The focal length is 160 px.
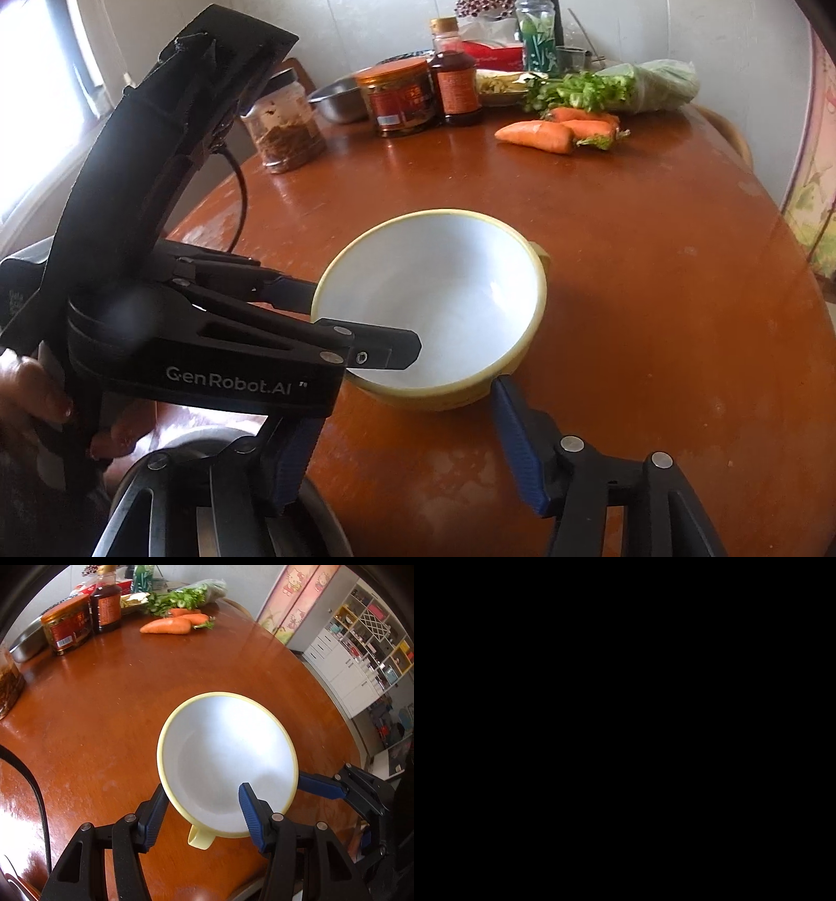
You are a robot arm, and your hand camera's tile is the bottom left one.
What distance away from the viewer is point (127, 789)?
0.405 feet

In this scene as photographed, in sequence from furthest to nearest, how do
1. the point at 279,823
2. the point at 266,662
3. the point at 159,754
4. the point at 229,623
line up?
the point at 229,623 > the point at 266,662 > the point at 159,754 > the point at 279,823

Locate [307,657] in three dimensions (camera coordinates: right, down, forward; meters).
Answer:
(1.888, -1.644, 2.153)

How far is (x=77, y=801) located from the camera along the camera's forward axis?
0.342ft

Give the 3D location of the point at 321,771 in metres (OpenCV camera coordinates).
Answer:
(0.173, 0.038, 0.191)

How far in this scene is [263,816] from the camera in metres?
0.077

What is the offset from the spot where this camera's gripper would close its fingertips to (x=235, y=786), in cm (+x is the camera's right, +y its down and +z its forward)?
(2.7, 0.2, 0.9)

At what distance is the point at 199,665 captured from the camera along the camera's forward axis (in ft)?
0.681

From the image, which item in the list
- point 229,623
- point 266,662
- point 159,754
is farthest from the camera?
point 229,623

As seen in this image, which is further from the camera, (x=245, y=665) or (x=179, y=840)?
(x=245, y=665)

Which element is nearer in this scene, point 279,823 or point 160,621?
point 279,823

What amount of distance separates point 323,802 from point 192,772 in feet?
0.629

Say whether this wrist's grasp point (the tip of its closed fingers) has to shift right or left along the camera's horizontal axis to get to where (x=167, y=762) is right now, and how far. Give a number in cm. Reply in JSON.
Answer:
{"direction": "left", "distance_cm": 2.5}

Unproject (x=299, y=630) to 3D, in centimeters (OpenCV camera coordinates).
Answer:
(136.0, -166.9, 152.1)

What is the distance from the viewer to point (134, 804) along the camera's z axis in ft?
0.393

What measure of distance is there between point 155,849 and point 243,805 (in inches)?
3.27

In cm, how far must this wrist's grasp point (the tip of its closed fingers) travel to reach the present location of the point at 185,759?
3.0

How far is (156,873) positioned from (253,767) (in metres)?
0.131

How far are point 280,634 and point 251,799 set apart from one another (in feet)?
7.300

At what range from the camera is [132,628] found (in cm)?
21.8

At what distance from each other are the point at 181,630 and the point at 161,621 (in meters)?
0.041

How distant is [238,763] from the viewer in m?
0.143

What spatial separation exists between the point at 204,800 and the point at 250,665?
233mm

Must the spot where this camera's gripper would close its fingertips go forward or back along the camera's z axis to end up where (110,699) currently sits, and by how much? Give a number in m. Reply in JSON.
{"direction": "forward", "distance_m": 0.022}

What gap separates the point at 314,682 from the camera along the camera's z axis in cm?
30.4

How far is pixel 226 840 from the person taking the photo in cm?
12.6
